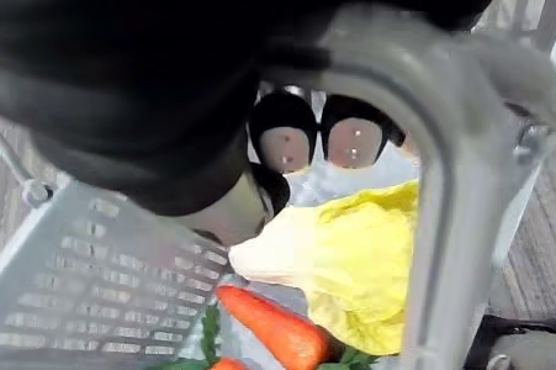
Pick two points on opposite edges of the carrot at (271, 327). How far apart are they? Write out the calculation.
True size ~ 13.0 cm
Edges: (216, 291), (323, 362)
Size in the image = sqrt((323 - 216)**2 + (362 - 291)**2) = 128 px
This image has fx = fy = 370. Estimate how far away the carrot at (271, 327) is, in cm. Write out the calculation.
Distance from the camera = focal length * true size / size in the image = 370 * 13.0 / 128 = 37.6 cm
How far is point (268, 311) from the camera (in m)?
0.373
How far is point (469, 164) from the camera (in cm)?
6.1
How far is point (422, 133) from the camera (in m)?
0.065
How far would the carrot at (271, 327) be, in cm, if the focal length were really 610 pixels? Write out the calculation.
Distance from the camera = focal length * true size / size in the image = 610 * 13.0 / 128 = 62.0 cm
